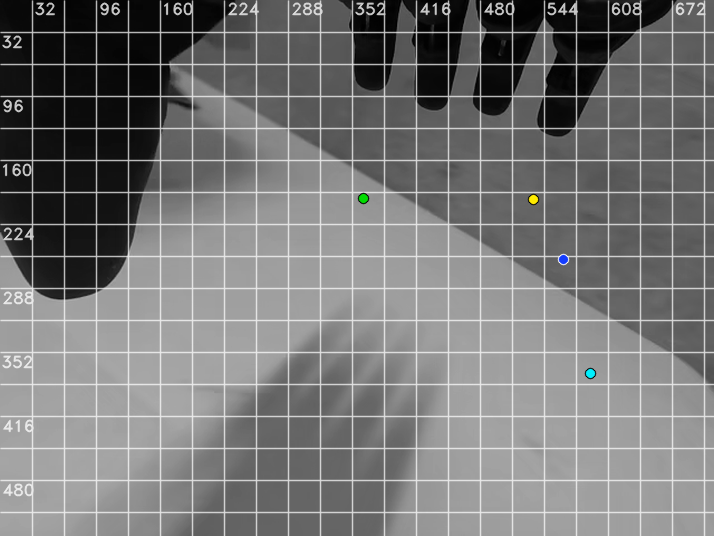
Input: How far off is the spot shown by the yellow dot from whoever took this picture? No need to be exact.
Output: Approximately 62 centimeters.
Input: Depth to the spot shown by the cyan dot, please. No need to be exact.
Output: The camera is 45 centimeters from the spot shown by the cyan dot.
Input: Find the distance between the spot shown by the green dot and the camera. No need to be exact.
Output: I'd estimate 62 centimeters.
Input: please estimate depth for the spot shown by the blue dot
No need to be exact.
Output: It's about 63 centimeters away.
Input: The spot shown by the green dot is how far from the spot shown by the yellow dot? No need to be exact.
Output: Estimated: 24 centimeters.
